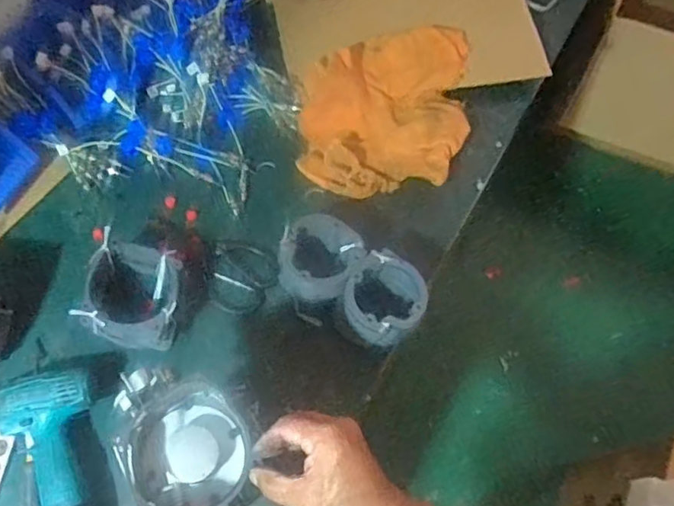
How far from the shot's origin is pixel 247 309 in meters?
0.80

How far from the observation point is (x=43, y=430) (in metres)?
0.66

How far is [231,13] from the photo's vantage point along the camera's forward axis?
3.135ft

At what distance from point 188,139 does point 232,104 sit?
0.09m

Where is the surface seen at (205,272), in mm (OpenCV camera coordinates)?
(-184, 27, 811)

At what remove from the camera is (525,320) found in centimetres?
160.8

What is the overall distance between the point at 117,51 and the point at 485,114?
57.9 cm

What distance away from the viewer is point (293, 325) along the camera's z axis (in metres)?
0.81

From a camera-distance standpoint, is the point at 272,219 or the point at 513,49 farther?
the point at 513,49

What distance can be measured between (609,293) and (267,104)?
45.33 inches

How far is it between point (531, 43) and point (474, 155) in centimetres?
23.9

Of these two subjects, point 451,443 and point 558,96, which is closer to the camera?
point 451,443

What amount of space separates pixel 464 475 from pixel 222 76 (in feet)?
3.50

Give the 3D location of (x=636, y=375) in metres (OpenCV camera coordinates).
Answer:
(0.758, 0.317, 1.612)

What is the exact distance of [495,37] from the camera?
1030mm

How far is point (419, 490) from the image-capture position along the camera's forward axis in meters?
1.42

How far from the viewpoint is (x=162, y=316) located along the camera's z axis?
70.5 cm

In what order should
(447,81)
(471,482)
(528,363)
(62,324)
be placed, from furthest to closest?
(528,363)
(471,482)
(447,81)
(62,324)

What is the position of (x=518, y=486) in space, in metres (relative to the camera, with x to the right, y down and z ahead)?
(0.422, 0.553, 1.442)

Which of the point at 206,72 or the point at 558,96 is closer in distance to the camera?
the point at 206,72

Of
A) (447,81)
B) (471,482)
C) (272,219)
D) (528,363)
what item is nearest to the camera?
(272,219)

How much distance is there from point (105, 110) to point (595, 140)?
1.31m

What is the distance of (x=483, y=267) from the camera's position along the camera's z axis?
1610 millimetres
